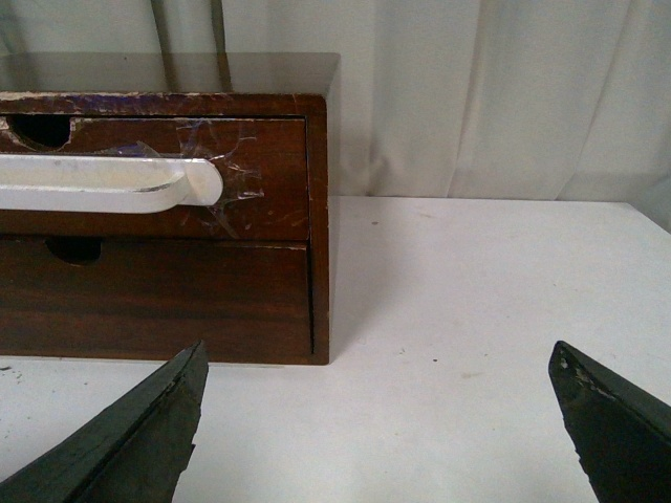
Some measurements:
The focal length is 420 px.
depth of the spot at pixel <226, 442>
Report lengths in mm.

Roughly 284 mm

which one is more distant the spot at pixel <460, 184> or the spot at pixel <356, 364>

The spot at pixel <460, 184>

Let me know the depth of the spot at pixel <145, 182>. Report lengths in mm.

Roughly 243 mm

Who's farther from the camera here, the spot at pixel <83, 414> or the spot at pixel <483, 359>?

The spot at pixel <483, 359>

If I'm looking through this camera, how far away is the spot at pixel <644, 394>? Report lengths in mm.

Roughly 80 mm

